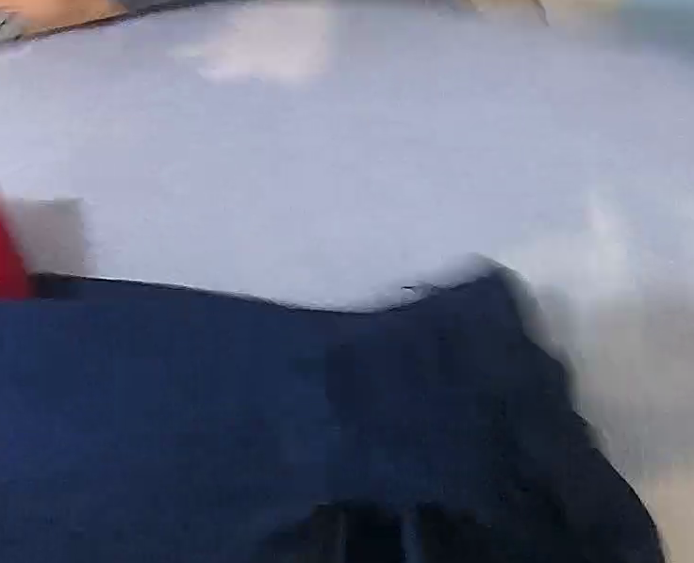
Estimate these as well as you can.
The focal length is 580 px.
Input: 10 centimetres — is the spot at (272, 55) closer than that to the camera?
Output: No
Input: Checking: how far is the spot at (574, 446) from my camera right now?
Output: Judging by eye, the spot at (574, 446) is 12.2 centimetres from the camera.
Input: Depth-wise, which is further back, the spot at (143, 500) or the spot at (23, 1)?
Output: When the spot at (143, 500) and the spot at (23, 1) are compared by camera distance, the farther is the spot at (23, 1).
Input: camera to the spot at (651, 449) distance pls
Output: Relative to the camera, the spot at (651, 449) sits at a depth of 13.2 centimetres.
Input: depth of the spot at (607, 302)
Output: The depth of the spot at (607, 302) is 16.0 centimetres.
Input: How much distance separates the camera from the spot at (77, 525)?
Output: The spot at (77, 525) is at a depth of 12.3 centimetres.
Input: how far away is the spot at (607, 302) from the spot at (23, 1)
Output: Measured point to point, the spot at (23, 1) and the spot at (607, 302) are 32.6 centimetres apart.
